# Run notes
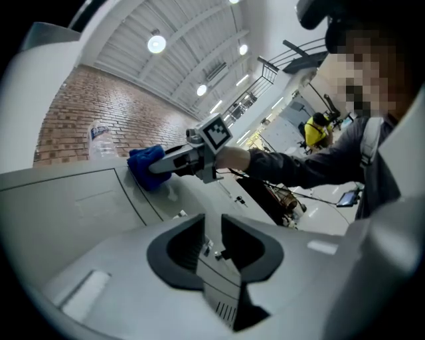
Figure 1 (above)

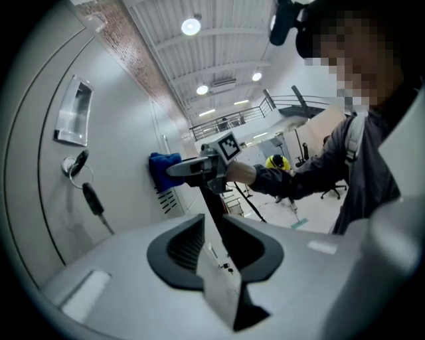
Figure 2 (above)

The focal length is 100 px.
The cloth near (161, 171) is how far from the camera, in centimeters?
19.3
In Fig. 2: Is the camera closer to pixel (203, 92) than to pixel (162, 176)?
No.
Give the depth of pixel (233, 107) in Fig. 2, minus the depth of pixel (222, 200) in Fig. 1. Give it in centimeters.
457.8
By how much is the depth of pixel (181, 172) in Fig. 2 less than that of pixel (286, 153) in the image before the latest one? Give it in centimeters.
296.8
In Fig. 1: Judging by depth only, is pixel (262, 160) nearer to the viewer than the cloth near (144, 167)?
No.
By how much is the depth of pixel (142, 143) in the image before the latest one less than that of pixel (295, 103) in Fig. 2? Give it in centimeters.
199.1
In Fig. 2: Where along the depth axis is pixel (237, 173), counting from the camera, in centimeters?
27.7
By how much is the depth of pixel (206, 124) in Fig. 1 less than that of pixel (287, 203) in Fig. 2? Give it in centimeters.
207.3
